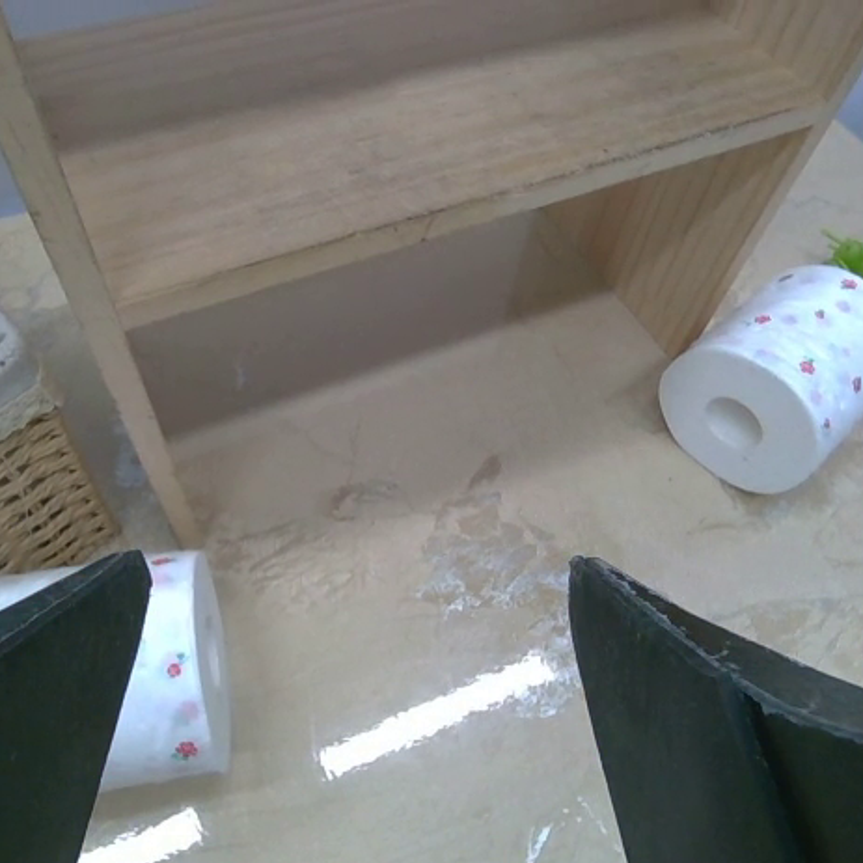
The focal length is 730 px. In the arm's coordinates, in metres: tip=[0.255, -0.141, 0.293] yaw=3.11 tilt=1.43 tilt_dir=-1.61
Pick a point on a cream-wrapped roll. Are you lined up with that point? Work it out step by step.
Cream-wrapped roll: at (174, 718)
Where the gripper would land if lowered straight down: (355, 797)
Gap right in the picture ≈ -0.080 m
Gap up in the picture ≈ 0.017 m
Picture right, in the arm's axes = (cos(yaw), sin(yaw)) = (cos(3.11), sin(3.11)) = (-1.000, 0.032)
Picture up, in the arm's axes = (-sin(yaw), cos(yaw)) = (-0.032, -1.000)
Move = gap right · picture right + gap up · picture up = -0.080 · (-1.000, 0.032) + 0.017 · (-0.032, -1.000) = (0.079, -0.020) m
Target = tip + move = (0.255, -0.141) + (0.079, -0.020) = (0.334, -0.161) m
Length of the move = √(0.079² + (-0.020)²) = 0.081 m
Lined up (within 0.02 m)? 0.081 ≥ 0.02, so no
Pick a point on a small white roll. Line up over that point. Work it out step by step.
Small white roll: at (776, 386)
Where the gripper would land if lowered straight down: (355, 797)
Gap right in the picture ≈ 0.241 m
Gap up in the picture ≈ 0.204 m
Picture right, in the arm's axes = (cos(yaw), sin(yaw)) = (cos(3.11), sin(3.11)) = (-1.000, 0.032)
Picture up, in the arm's axes = (-sin(yaw), cos(yaw)) = (-0.032, -1.000)
Move = gap right · picture right + gap up · picture up = 0.241 · (-1.000, 0.032) + 0.204 · (-0.032, -1.000) = (-0.248, -0.196) m
Target = tip + move = (0.255, -0.141) + (-0.248, -0.196) = (0.007, -0.337) m
Length of the move = √((-0.248)² + (-0.196)²) = 0.316 m
Already lined up (within 0.02 m)? 0.316 ≥ 0.02, so no
